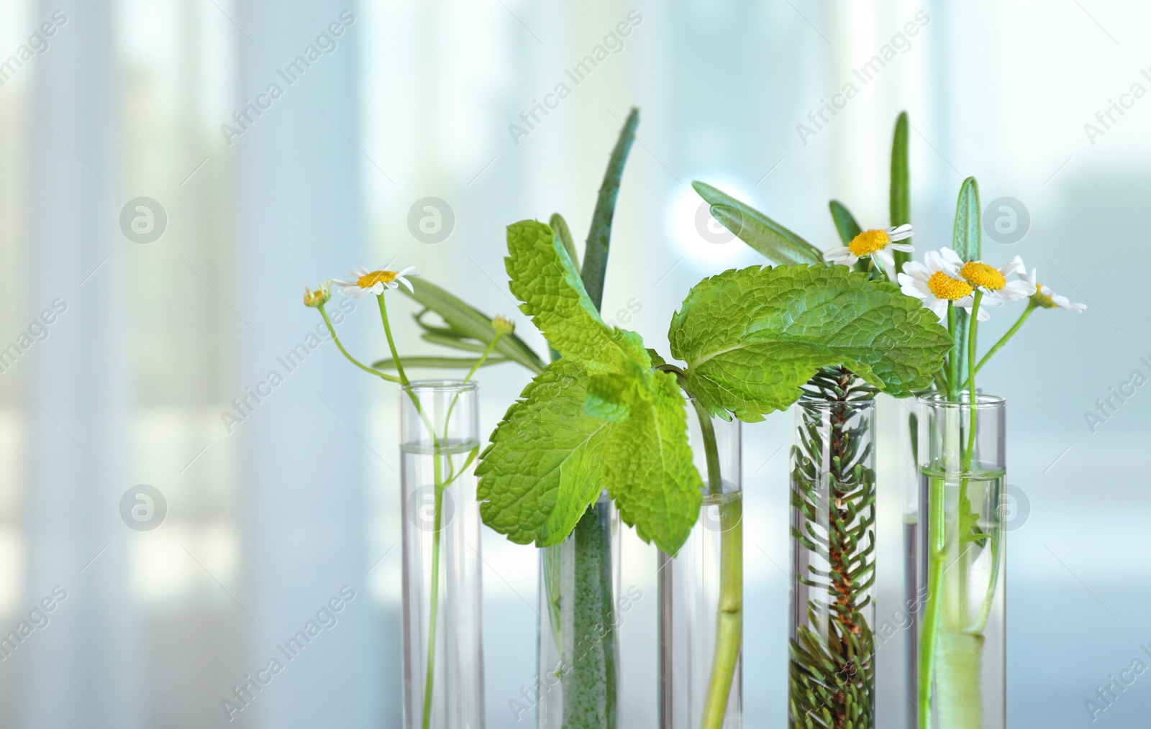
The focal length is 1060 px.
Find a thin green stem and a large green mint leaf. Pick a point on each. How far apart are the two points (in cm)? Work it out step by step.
Thin green stem: pixel (932, 597), depth ≈ 20.8 cm
Large green mint leaf: pixel (800, 335), depth ≈ 19.4 cm
Gap in the image plane ≈ 5.9 cm
Depth gap = 20.8 - 19.4 = 1.4 cm
Straight-line distance = √(gap in the image plane² + depth gap²) = √(5.9² + 1.4²) = 6.1 cm
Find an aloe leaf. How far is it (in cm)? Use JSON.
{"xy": [607, 213], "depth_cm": 23.8}
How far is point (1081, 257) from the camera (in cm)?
31.9
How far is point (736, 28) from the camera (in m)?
0.327
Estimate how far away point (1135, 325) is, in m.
0.319
